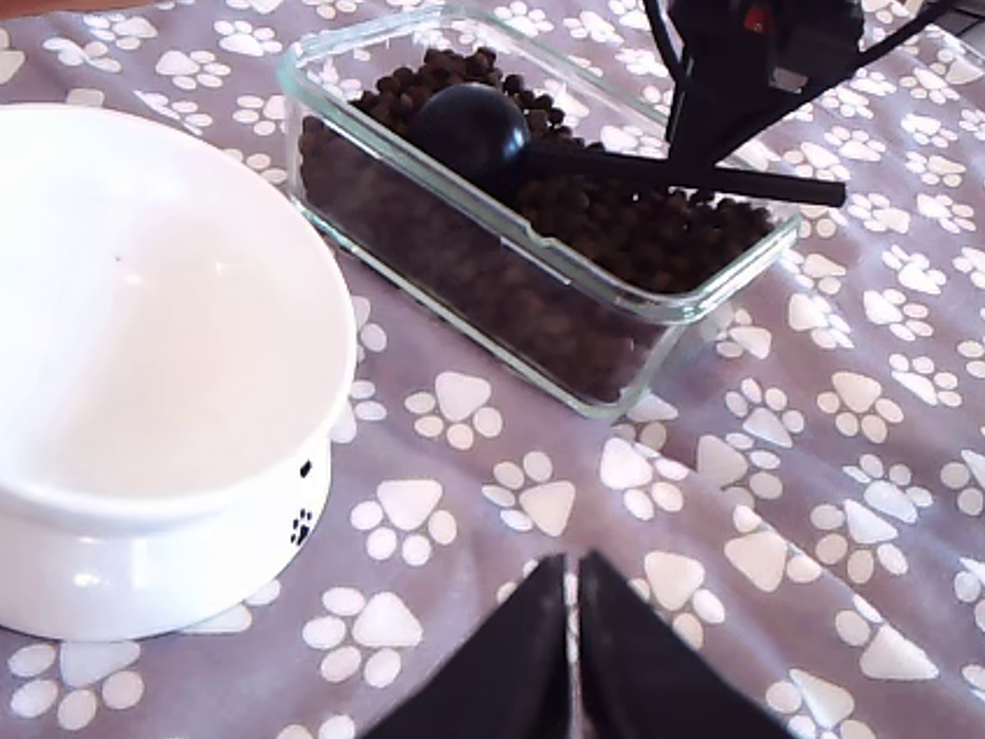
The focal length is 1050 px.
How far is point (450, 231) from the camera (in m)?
0.368
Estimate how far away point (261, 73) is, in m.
0.495
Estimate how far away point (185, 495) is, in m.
0.252
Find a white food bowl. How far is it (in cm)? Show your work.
Location: (91, 327)
Edge pixels: (8, 107), (207, 618)
Span in pixels = √((207 - 8)² + (618 - 107)²) = 548 px
Actual span ≈ 15.0 cm
Depth = focal length × actual span / span in pixels = 1050 × 15.0 / 548 = 28.7 cm
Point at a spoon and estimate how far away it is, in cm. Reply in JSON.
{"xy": [469, 129], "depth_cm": 38.7}
